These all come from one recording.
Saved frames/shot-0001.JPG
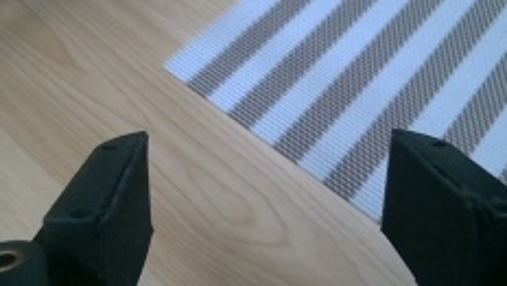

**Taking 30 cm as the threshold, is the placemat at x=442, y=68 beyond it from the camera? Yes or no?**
no

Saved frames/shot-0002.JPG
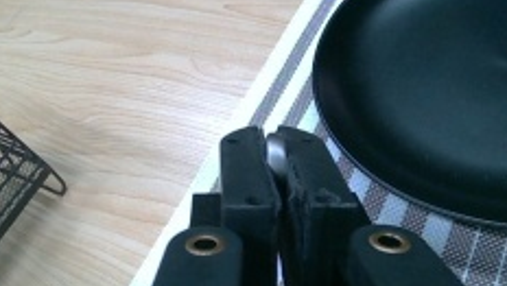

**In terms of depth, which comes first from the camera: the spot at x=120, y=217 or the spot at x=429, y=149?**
the spot at x=429, y=149

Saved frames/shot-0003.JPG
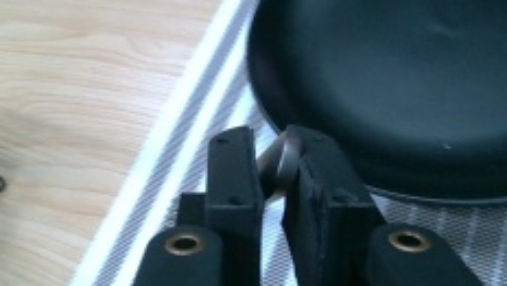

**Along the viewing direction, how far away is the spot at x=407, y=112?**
24.2 cm

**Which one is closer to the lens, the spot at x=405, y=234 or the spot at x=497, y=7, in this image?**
the spot at x=405, y=234

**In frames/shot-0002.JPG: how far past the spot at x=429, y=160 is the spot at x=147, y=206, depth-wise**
5.2 cm

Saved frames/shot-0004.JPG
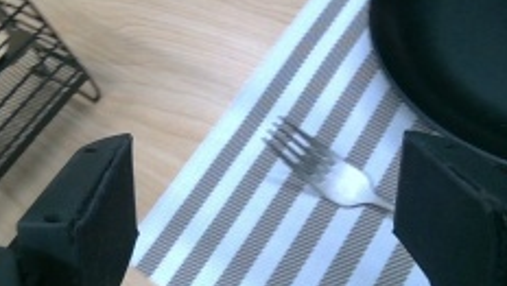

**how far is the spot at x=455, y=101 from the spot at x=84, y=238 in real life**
22.9 cm

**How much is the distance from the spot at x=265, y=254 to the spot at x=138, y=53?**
18.1 cm

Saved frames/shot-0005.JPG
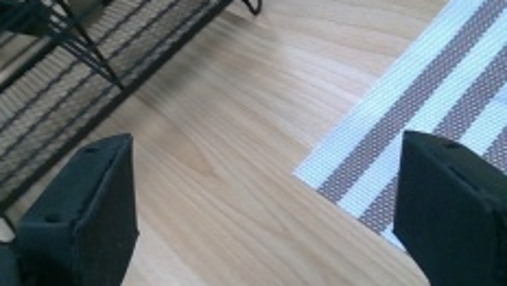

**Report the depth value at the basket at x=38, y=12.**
32.6 cm

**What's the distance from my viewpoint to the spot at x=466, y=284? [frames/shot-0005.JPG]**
8.1 cm

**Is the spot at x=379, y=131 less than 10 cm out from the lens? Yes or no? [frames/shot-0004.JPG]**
no

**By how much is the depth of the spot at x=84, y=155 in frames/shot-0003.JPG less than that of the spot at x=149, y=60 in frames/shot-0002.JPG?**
8.1 cm

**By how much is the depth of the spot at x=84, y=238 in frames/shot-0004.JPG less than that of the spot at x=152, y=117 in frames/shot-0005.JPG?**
19.5 cm

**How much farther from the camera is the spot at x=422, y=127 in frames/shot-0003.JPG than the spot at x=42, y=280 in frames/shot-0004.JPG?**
16.8 cm

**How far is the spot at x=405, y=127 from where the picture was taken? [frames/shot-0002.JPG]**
26.6 cm

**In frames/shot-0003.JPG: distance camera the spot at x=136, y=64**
33.4 cm

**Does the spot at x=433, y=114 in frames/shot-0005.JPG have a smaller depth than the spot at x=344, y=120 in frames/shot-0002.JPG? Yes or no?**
yes

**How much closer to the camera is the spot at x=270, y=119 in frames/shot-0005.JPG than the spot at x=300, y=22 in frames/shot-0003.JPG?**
4.3 cm

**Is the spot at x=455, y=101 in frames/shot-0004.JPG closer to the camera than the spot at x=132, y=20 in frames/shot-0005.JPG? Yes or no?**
yes

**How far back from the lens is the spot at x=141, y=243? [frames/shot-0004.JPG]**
27.0 cm

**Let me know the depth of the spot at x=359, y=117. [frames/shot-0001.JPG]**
18.1 cm

